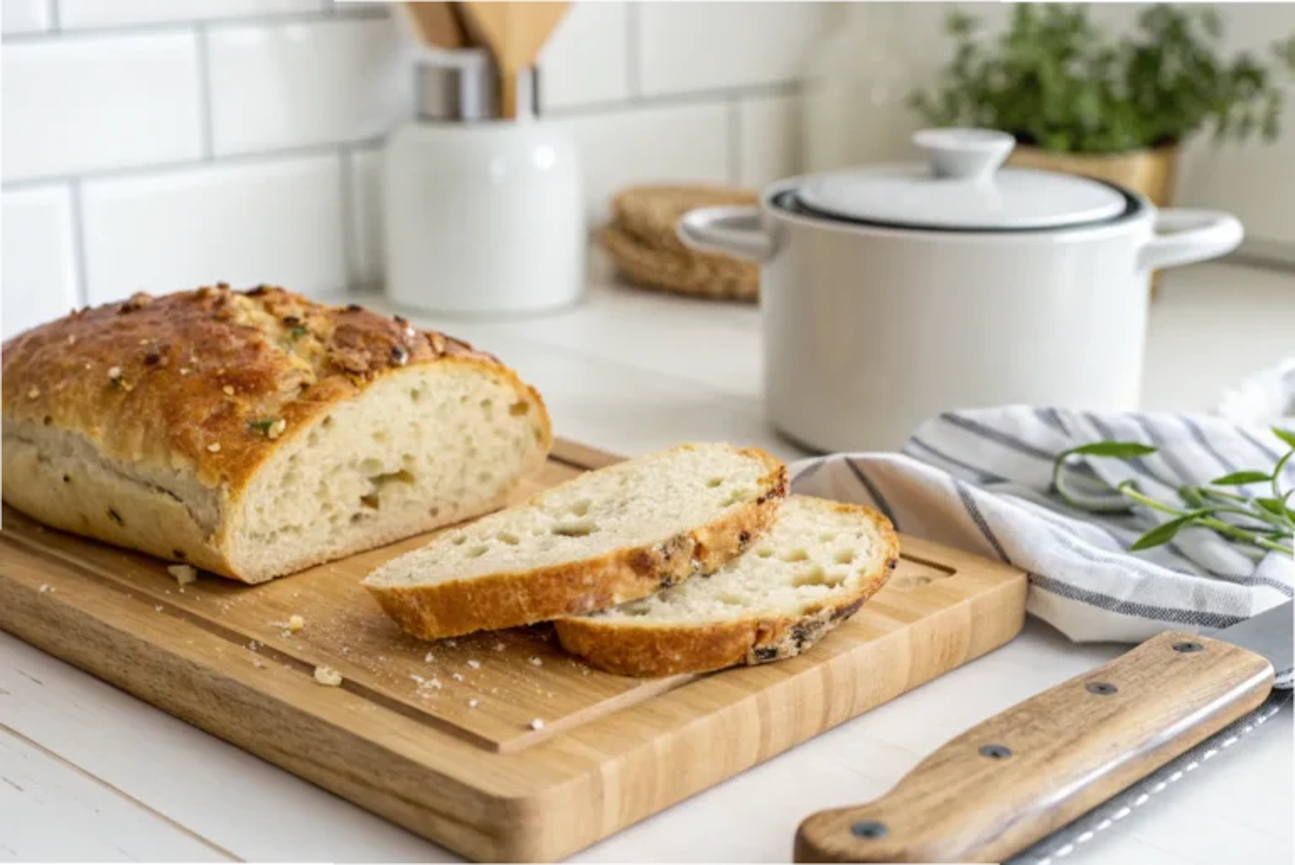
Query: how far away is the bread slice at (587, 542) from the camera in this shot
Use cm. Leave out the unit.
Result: 99.6
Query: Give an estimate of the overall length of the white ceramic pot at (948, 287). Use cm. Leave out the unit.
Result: 25.8
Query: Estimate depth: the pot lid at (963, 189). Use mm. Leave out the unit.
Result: 1208
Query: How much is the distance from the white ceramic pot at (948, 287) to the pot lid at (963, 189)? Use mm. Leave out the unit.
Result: 55
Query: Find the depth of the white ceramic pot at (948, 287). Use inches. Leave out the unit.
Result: 46.5
